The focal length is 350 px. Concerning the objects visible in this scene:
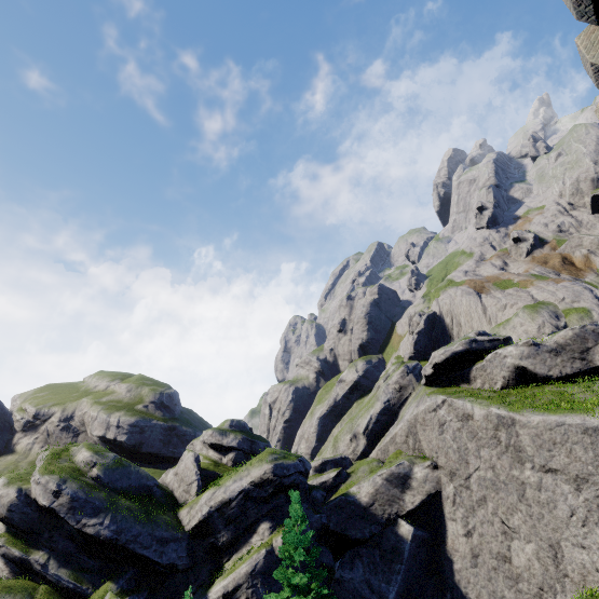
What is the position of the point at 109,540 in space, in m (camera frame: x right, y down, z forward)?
(-15.00, 18.86, 27.46)

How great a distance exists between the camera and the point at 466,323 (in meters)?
60.6

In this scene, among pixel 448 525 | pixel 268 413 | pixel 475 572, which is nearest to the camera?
pixel 475 572

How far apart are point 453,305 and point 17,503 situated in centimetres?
6397

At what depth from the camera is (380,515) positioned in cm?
3352

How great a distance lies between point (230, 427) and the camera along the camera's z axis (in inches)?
1688

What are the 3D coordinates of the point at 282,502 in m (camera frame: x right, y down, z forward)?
(-1.56, 17.46, 30.61)

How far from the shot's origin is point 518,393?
31633 millimetres

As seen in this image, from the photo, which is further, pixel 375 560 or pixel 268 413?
pixel 268 413

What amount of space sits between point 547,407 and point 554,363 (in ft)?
27.3

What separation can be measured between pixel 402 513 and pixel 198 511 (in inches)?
739

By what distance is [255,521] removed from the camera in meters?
30.1

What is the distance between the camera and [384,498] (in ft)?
112

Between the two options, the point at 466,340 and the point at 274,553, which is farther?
the point at 466,340

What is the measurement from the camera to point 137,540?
92.5ft

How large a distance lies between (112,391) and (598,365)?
2748 inches

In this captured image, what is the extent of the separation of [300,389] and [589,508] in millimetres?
55786

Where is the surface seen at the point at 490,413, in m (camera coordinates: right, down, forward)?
(15.96, 9.49, 30.01)

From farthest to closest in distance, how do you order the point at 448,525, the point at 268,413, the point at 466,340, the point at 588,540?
1. the point at 268,413
2. the point at 466,340
3. the point at 448,525
4. the point at 588,540

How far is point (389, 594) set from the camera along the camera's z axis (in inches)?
1209

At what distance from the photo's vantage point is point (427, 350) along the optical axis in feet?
202

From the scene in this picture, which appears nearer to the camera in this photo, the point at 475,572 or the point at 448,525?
the point at 475,572

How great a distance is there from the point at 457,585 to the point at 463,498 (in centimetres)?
723
